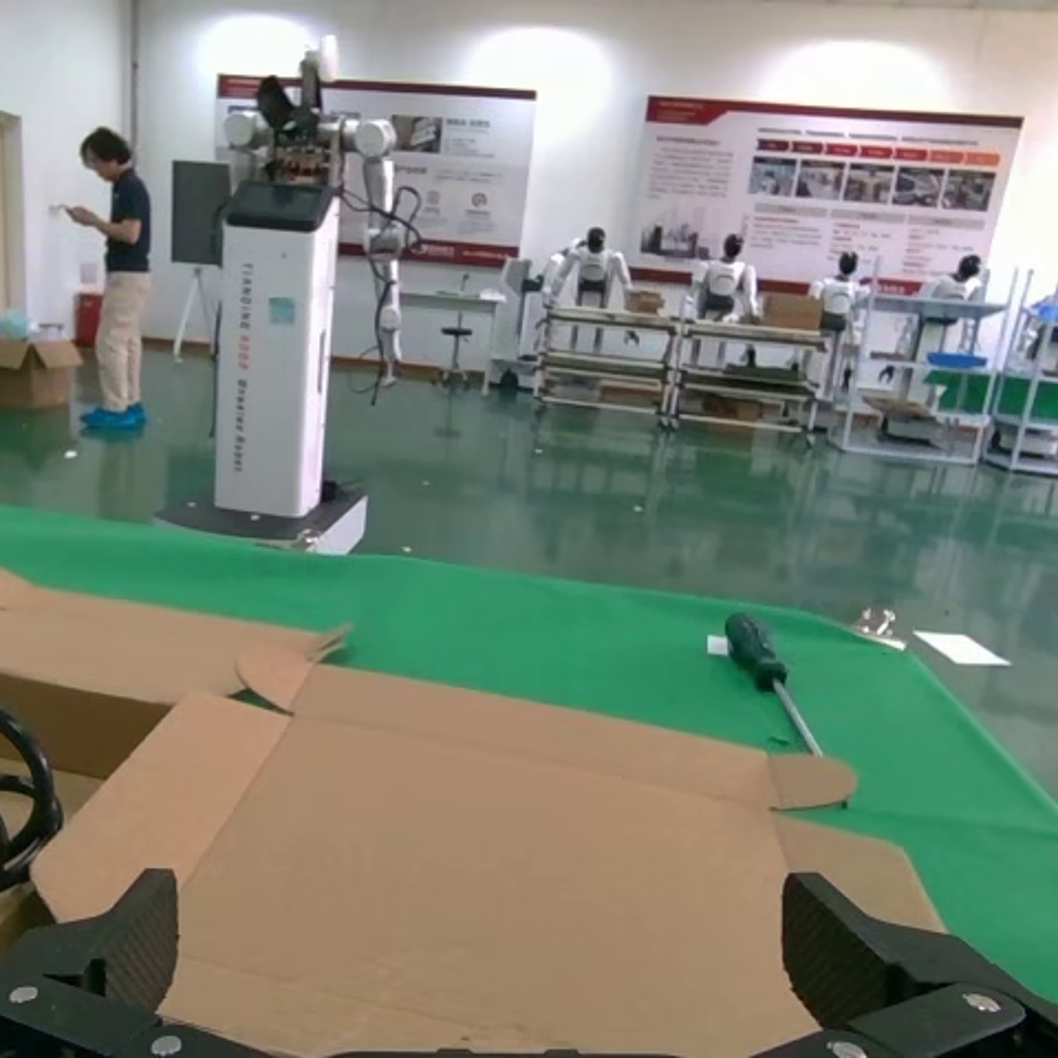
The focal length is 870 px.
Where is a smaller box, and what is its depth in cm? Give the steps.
Location: (790, 309)
Edge pixels: (764, 308), (821, 315)
Size in the image = sqrt((821 - 764)^2 + (315 - 308)^2) = 57 px
Actual size: about 37.5 cm
Depth = focal length * actual size / size in the image = 870 * 37.5 / 57 = 572.4 cm
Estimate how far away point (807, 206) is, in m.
6.10
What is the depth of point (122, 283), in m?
4.85
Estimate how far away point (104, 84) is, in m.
6.67
